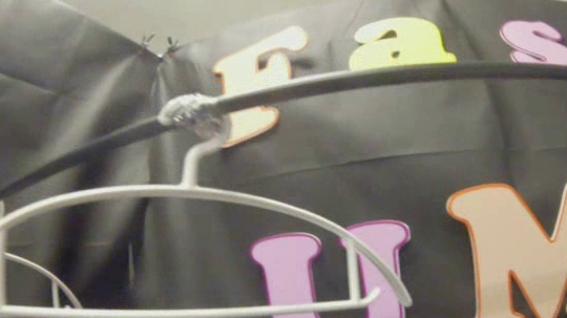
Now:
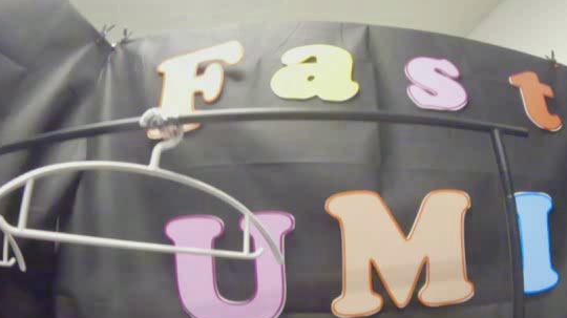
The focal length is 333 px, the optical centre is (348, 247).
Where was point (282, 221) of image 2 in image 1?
[394, 232]
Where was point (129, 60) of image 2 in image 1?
[181, 67]
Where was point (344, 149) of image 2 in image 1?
[458, 134]
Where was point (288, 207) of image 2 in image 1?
[398, 213]
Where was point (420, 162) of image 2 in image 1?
[551, 141]
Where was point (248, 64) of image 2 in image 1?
[316, 49]
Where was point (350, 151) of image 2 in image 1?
[465, 136]
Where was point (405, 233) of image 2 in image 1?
[549, 232]
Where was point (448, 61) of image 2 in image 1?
[544, 22]
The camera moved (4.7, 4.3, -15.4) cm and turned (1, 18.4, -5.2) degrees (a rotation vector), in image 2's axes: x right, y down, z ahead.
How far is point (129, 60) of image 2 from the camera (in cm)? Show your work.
In image 1: (181, 67)
Lens distortion: too large to triangulate
Depth by eye ≈ 75.4 cm
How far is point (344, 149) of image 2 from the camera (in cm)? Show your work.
In image 1: (458, 134)
Lens distortion: too large to triangulate
Depth by eye ≈ 78.7 cm
